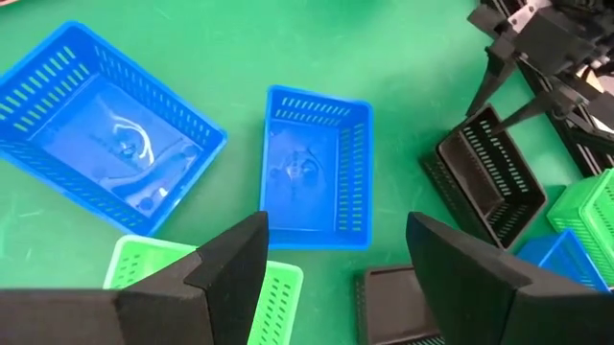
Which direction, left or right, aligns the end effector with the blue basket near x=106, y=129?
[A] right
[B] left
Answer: B
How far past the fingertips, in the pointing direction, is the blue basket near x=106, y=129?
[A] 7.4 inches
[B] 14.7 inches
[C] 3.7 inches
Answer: A
